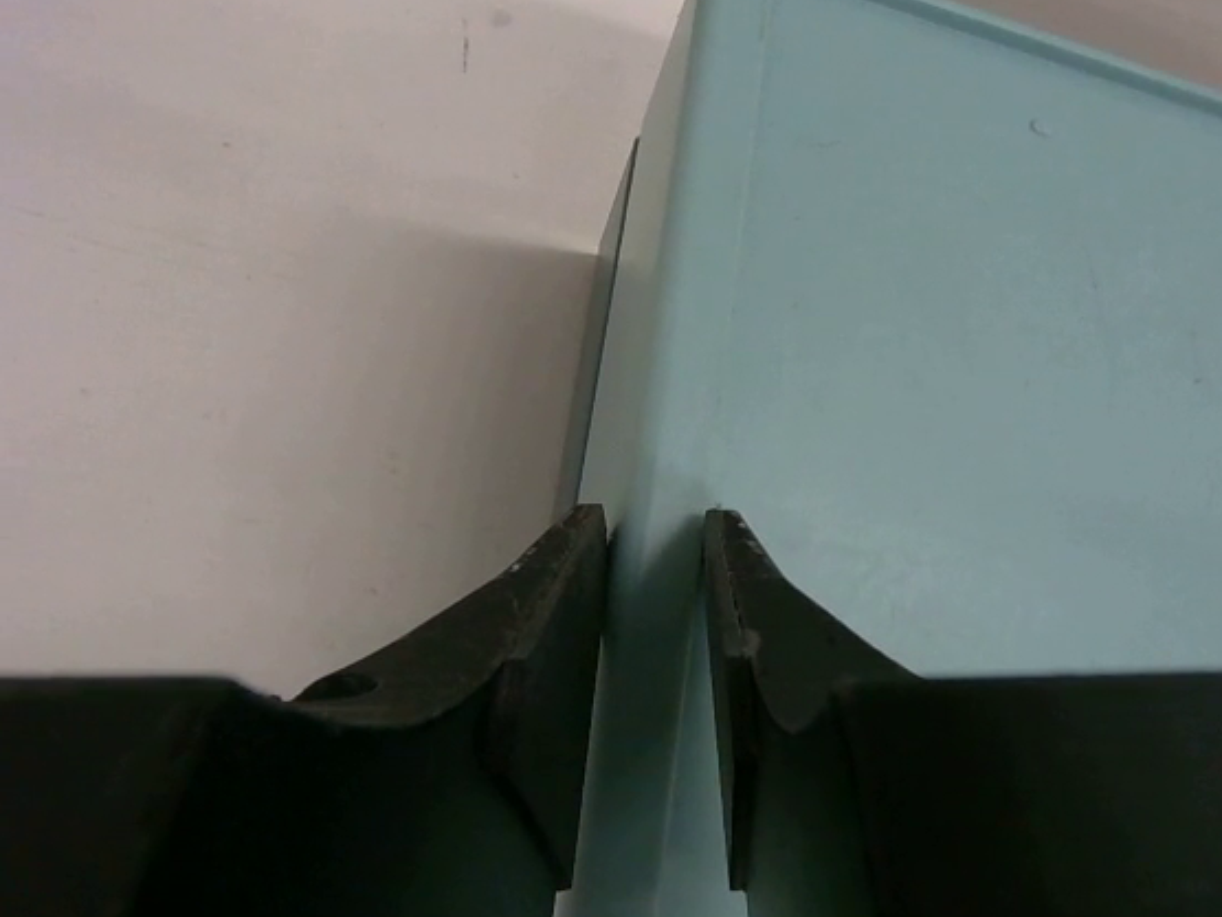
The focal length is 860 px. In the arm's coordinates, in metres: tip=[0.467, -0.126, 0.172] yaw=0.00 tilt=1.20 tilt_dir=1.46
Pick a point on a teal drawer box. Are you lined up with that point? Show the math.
Teal drawer box: pixel (1005, 335)
Where the gripper would land if lowered vertically: (668, 528)
Gap right in the picture ≈ 0.073 m
Gap up in the picture ≈ 0.044 m
Picture right, in the arm's axes = (cos(yaw), sin(yaw)) = (cos(0.00), sin(0.00)) = (1.000, 0.000)
Picture up, in the arm's axes = (-sin(yaw), cos(yaw)) = (0.000, 1.000)
Move = gap right × picture right + gap up × picture up = 0.073 × (1.000, 0.000) + 0.044 × (0.000, 1.000) = (0.073, 0.044) m
New position = tip + move = (0.467, -0.126) + (0.073, 0.044) = (0.540, -0.082) m
Length of the move = √(0.073² + 0.044²) = 0.085 m
Lined up (within 0.02 m)? 0.085 ≥ 0.02, so no
